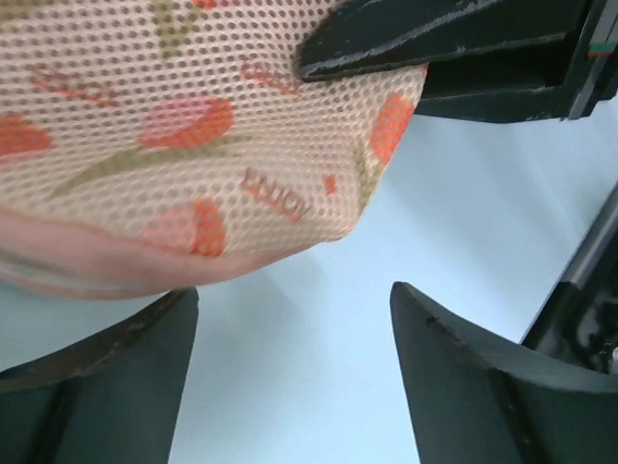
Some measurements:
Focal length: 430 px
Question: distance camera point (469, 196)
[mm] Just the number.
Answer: 252

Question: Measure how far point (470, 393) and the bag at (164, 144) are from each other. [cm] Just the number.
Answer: 10.1

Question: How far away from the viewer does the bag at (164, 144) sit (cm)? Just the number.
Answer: 12.2

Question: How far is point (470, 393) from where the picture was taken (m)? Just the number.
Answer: 0.084

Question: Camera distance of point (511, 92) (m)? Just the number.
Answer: 0.144

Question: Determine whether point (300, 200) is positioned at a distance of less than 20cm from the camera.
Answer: yes

